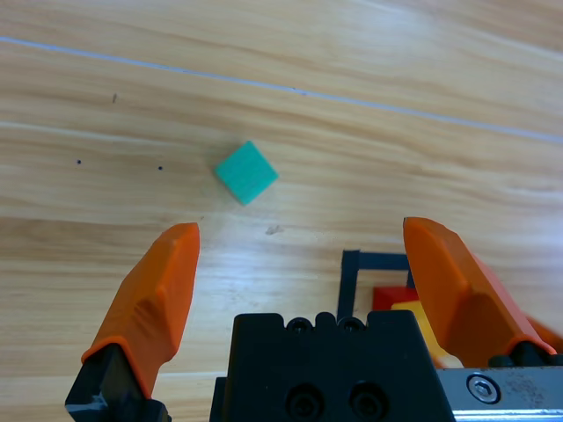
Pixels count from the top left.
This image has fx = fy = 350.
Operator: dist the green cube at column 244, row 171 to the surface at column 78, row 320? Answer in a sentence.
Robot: From the green cube at column 244, row 171 to the surface at column 78, row 320 it is 201 millimetres.
